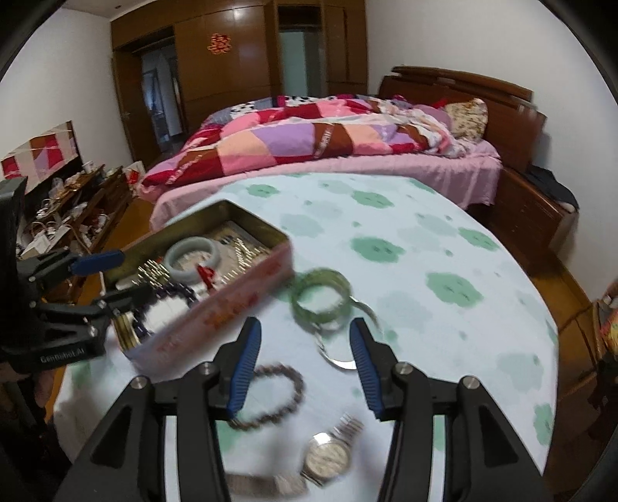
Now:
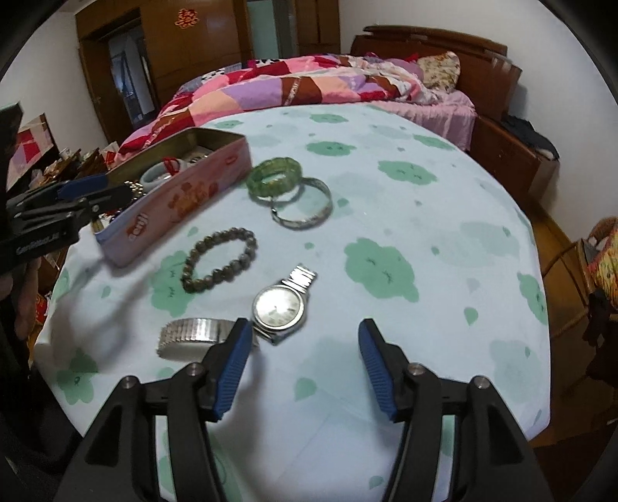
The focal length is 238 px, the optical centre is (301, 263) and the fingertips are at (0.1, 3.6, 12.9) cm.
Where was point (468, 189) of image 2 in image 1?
[509, 308]
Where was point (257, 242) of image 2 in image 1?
[305, 385]
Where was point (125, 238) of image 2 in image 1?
[156, 354]
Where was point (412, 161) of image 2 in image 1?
[459, 272]
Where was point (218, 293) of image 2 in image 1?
[267, 436]
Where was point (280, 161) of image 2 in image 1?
[327, 274]
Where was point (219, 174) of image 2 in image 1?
[260, 285]
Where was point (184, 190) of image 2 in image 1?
[221, 306]
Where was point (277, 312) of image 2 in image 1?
[326, 462]
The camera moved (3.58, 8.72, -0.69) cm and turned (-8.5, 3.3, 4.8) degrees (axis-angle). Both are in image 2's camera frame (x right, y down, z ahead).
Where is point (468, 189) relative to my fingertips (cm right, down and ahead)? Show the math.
Match in image 1: (509, 308)
Lens distortion: too large to triangulate
Estimated depth ≈ 21.2 cm
Right of the camera ≈ 19.1 cm
Down from the camera ≈ -8.5 cm
Offset = (right, down, depth) - fingertips = (19.1, -8.5, 21.2) - (0.1, 3.6, 12.9) = (19.0, -12.1, 8.3) cm
Would closing now pinch that exact spot? no
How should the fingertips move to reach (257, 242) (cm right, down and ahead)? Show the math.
Match in image 1: (305, 385)
Lens distortion: too large to triangulate
Estimated depth ≈ 19.0 cm
Right of the camera = (x - centre x) · depth / focal length = (257 - 301) · 19.0 / 238 = -3.5 cm
Down from the camera = (y - centre y) · depth / focal length = (242 - 263) · 19.0 / 238 = -1.7 cm
Offset = (right, down, depth) - fingertips = (-3.5, -1.7, 19.0) - (0.1, 3.6, 12.9) = (-3.6, -5.3, 6.1) cm
Would closing now pinch that exact spot? no
